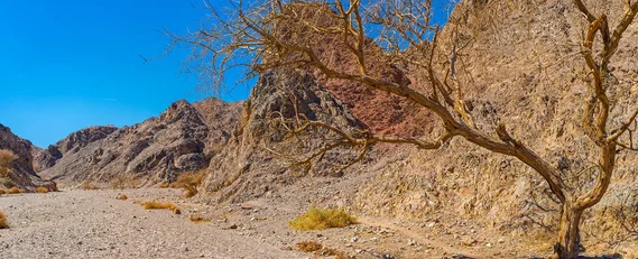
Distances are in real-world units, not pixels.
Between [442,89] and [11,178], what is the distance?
120ft

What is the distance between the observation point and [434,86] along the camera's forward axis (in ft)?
28.4

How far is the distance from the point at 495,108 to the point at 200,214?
10.7 m

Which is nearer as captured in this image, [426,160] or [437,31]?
[437,31]

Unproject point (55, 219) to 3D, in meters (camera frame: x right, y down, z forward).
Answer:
(-8.06, 2.74, 14.91)

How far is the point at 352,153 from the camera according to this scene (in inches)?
861

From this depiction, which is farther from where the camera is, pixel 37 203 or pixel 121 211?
pixel 37 203

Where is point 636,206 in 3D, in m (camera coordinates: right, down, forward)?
(5.70, 1.39, 8.76)

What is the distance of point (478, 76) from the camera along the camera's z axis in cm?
1934

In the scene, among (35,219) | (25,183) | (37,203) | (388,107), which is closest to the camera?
(35,219)

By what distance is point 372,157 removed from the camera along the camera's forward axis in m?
21.4

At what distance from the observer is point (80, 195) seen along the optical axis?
94.6 feet

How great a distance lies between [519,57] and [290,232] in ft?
36.8

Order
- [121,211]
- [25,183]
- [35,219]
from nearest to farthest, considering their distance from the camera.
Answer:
[35,219] → [121,211] → [25,183]

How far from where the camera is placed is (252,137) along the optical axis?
2316 cm

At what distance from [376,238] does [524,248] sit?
3.09m

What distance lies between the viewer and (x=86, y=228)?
11.8 metres

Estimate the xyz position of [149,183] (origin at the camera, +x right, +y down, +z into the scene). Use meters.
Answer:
(-15.63, 4.97, 44.95)

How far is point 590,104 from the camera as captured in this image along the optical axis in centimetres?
789

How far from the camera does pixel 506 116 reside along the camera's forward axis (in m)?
15.3

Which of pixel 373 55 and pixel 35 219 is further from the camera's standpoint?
pixel 35 219

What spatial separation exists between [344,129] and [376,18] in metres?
15.3

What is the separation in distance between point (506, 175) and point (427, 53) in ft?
12.5
